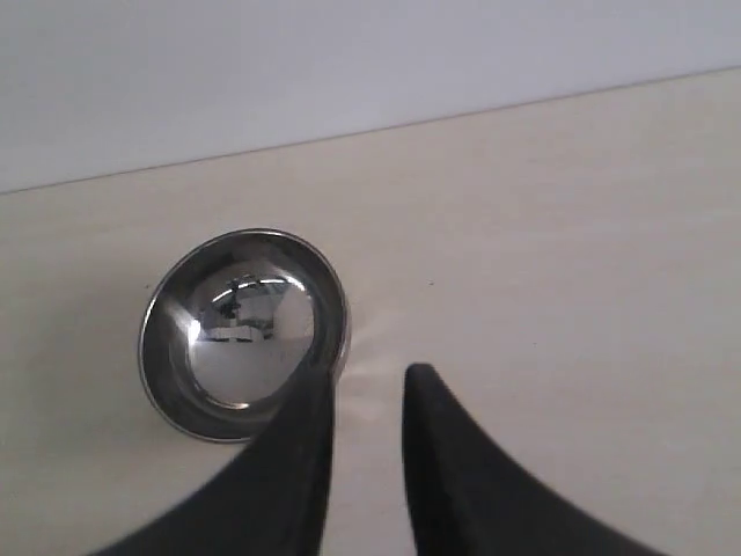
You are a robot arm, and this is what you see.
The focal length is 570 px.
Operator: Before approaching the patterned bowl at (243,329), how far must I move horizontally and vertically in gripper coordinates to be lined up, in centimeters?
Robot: left 8.0 centimeters and down 10.5 centimeters
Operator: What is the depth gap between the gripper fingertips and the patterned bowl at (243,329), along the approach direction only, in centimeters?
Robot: roughly 23.7 centimeters
